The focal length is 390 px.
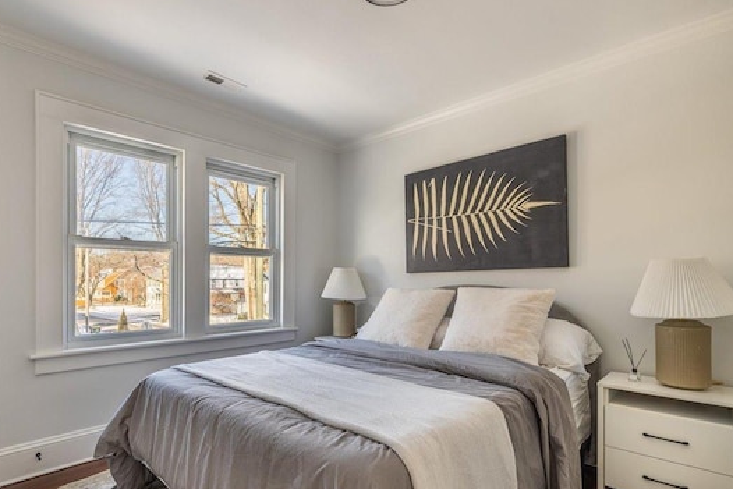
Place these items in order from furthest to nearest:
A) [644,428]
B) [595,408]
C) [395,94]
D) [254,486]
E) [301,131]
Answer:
[301,131] > [395,94] > [595,408] > [644,428] > [254,486]

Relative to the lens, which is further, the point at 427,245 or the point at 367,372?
the point at 427,245

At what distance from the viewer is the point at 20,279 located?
2.10m

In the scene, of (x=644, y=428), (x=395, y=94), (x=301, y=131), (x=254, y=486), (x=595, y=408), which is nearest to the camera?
(x=254, y=486)

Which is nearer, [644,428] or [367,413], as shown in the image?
[367,413]

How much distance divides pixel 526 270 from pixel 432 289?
0.69 m

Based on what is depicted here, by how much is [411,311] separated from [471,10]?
1.85 meters

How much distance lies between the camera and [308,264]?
151 inches

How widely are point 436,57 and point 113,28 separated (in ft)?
6.29

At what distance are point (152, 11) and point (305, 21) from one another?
0.81 metres

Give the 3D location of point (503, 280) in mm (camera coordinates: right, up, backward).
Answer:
(1014, -278, -2999)

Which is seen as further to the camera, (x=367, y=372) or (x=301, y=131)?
(x=301, y=131)

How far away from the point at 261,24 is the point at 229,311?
2181 millimetres

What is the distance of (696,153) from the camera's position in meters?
2.34

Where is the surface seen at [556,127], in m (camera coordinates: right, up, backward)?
(1.29, 0.79, -2.83)

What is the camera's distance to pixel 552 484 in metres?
1.64

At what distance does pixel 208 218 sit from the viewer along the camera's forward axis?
309 cm

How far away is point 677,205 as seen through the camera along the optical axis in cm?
237

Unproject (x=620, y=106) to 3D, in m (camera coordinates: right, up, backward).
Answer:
(1.56, 0.84, -2.59)

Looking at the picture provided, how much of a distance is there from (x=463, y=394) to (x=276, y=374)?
0.89 metres

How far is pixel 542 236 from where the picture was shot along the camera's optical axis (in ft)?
9.19

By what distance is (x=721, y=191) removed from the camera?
2260 millimetres

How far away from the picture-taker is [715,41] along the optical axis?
2.33 metres
